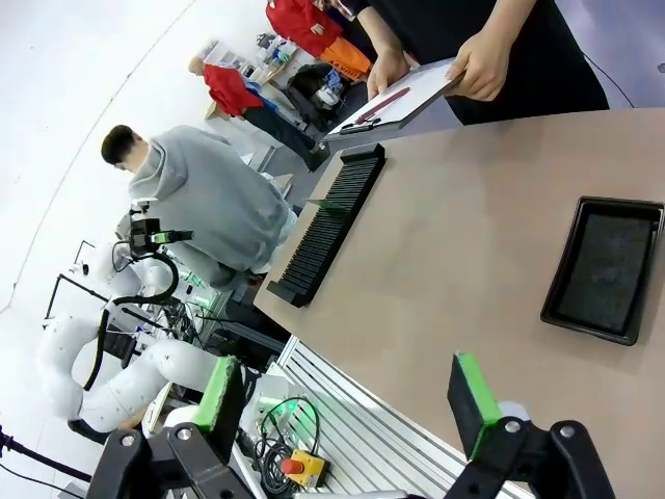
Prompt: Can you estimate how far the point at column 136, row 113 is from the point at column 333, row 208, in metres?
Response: About 4.454 metres.

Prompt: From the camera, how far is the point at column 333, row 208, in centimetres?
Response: About 103.2 centimetres.

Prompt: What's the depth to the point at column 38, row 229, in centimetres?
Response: About 379.0 centimetres.

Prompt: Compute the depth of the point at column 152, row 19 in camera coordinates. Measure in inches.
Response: About 155.1 inches.

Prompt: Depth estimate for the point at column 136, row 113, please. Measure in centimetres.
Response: About 420.3 centimetres.

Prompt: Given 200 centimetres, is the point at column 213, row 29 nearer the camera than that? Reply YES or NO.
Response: NO.

